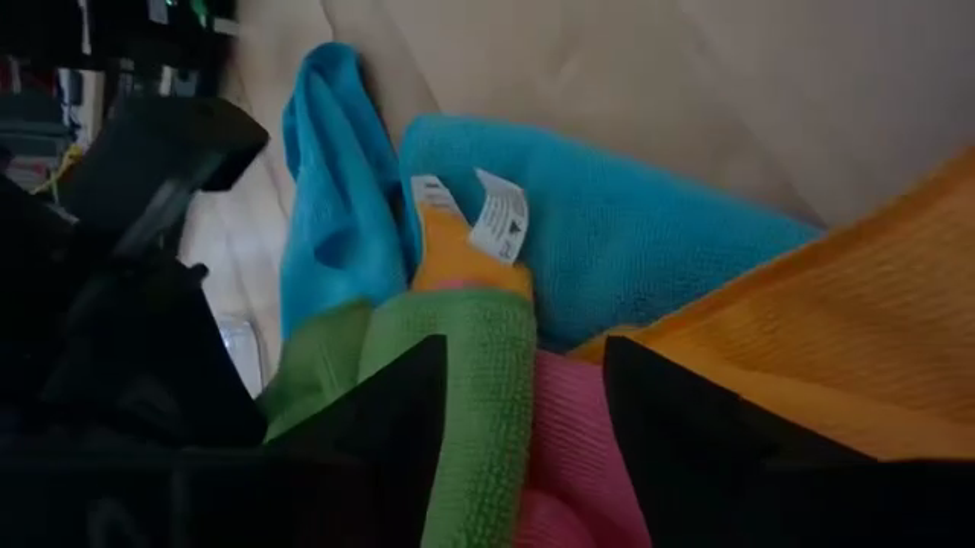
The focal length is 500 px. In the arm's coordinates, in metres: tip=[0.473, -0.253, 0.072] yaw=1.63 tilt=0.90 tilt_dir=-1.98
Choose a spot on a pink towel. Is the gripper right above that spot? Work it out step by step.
Pink towel: pixel (572, 457)
Where the gripper would land: (682, 340)
Gap right in the image ≈ -0.001 m
Gap up in the image ≈ -0.024 m
Image right, in the arm's axes = (cos(yaw), sin(yaw)) = (cos(1.63), sin(1.63)) = (-0.059, 0.998)
Image up, in the arm's axes = (-sin(yaw), cos(yaw)) = (-0.998, -0.059)
Move = gap right · image right + gap up · image up = -0.001 · (-0.059, 0.998) + (-0.024) · (-0.998, -0.059) = (0.024, 0.000) m
Goal = tip + move = (0.473, -0.253) + (0.024, 0.000) = (0.497, -0.253) m
Length of the move = √(0.024² + 0.000²) = 0.024 m
Lined up (within 0.02 m)? 0.024 ≥ 0.02, so no
